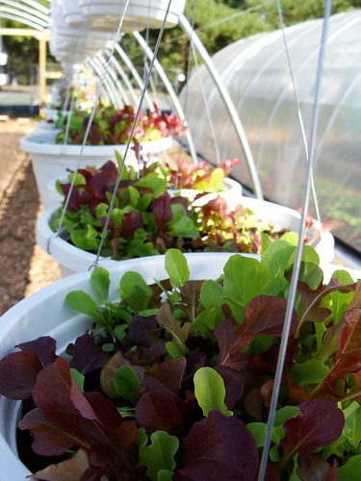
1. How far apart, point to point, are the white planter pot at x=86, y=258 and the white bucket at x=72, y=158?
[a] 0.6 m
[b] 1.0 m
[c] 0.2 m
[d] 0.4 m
[a] 0.6 m
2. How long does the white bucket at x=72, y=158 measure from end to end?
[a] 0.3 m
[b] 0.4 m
[a] 0.3 m
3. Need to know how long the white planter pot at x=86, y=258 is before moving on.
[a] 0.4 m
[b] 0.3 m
[a] 0.4 m
